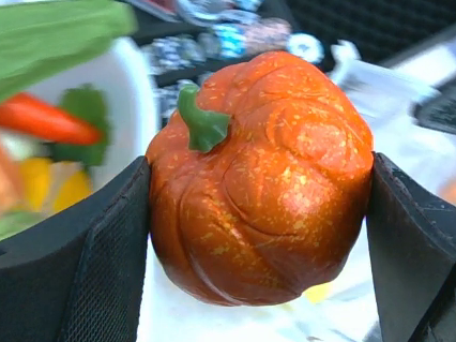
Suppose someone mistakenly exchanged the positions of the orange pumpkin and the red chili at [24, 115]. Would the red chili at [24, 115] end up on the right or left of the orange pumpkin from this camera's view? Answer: Right.
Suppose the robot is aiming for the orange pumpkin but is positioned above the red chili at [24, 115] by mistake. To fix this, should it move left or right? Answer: Right.
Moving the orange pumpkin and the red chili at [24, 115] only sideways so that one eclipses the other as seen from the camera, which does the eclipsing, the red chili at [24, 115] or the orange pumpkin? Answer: The orange pumpkin.
